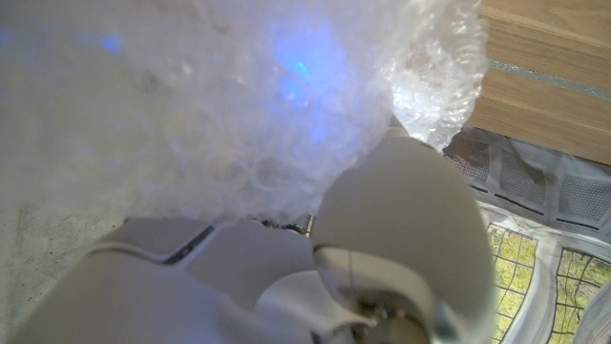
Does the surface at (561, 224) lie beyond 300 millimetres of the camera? Yes
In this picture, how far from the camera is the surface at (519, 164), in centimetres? Roughly 57.4 centimetres from the viewpoint.
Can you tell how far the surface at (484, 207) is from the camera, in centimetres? Roughly 53.5 centimetres.
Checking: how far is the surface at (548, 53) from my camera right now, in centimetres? Around 26.1 centimetres.
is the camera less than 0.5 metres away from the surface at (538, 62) Yes
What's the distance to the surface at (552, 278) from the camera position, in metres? Around 0.586 metres.
